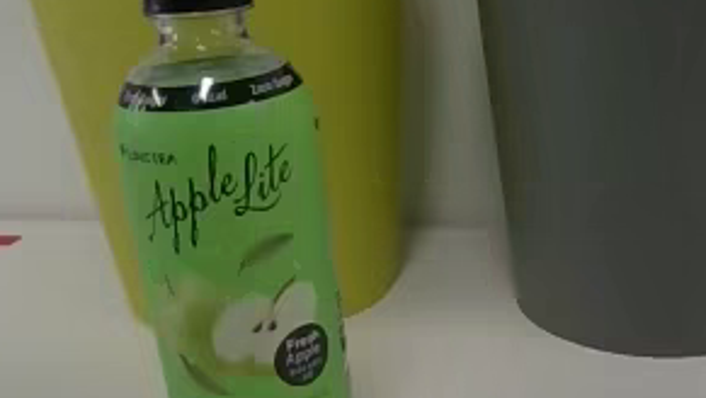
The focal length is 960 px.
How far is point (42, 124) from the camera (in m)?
0.649
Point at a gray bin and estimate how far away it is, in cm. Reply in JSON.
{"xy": [670, 76], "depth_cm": 39.2}
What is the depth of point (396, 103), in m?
0.508
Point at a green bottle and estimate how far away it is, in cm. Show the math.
Pixel: (219, 161)
Endpoints: (138, 254), (326, 230)
Apparent size = sqrt((326 - 138)^2 + (254 - 230)^2) = 190 px
Actual size ≈ 5.8 cm
Distance = focal length * actual size / apparent size = 960 * 5.8 / 190 = 29.3 cm
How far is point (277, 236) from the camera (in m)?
0.288
